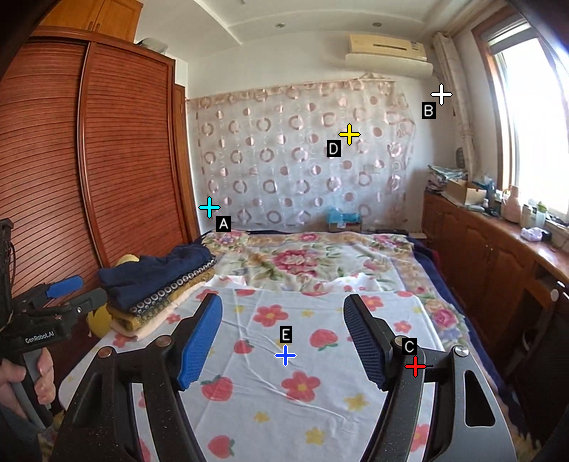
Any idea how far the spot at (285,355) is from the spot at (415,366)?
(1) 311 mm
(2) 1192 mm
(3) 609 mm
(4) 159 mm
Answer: (1)
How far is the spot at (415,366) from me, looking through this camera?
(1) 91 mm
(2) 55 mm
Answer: (2)
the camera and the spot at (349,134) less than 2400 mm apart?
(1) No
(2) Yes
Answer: (2)
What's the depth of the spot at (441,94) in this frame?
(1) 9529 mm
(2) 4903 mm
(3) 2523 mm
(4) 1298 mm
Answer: (4)
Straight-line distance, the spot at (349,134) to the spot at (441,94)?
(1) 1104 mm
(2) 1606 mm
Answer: (1)
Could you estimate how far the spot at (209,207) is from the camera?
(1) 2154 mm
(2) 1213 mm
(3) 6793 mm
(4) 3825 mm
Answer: (1)
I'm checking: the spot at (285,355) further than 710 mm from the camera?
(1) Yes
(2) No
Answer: (2)
